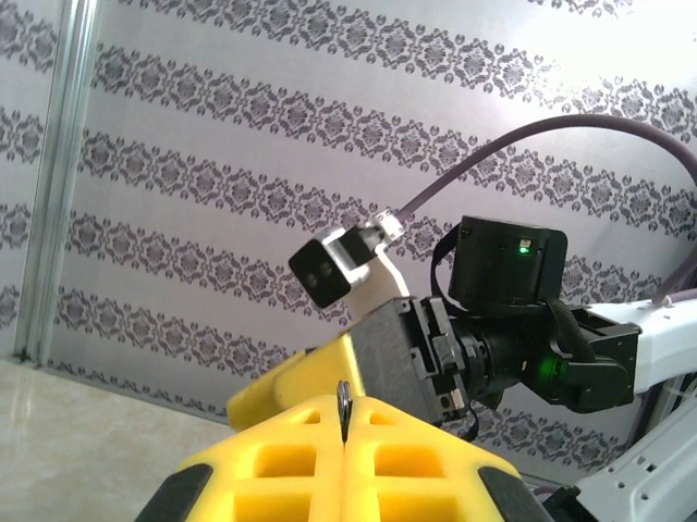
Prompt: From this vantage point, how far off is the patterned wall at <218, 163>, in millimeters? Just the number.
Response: 677

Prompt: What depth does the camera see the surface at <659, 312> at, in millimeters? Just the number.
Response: 327

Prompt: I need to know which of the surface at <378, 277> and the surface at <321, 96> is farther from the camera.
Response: surface at <321, 96>

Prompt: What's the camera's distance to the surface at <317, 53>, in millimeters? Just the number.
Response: 642

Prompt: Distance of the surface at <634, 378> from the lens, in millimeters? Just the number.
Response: 297

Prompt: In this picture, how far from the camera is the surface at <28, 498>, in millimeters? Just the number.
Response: 427

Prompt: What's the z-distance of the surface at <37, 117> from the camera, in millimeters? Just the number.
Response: 637

